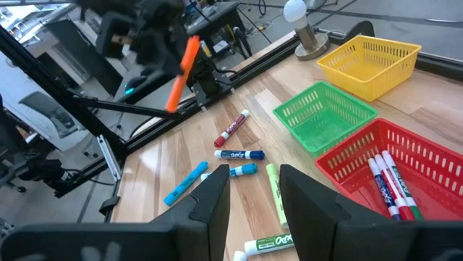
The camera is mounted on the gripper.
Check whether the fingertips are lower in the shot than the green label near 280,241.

no

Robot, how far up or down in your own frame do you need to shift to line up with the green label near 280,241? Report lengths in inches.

7.3 down

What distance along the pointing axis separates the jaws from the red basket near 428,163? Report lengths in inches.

5.9

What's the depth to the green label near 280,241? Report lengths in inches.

12.0

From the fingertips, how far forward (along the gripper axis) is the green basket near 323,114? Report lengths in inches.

13.8

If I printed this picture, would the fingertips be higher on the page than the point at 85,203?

yes

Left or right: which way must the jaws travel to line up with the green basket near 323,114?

right

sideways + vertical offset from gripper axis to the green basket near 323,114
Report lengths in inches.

6.7 right, 3.0 down

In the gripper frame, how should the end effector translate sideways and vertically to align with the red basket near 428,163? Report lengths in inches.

8.8 right, 3.0 down

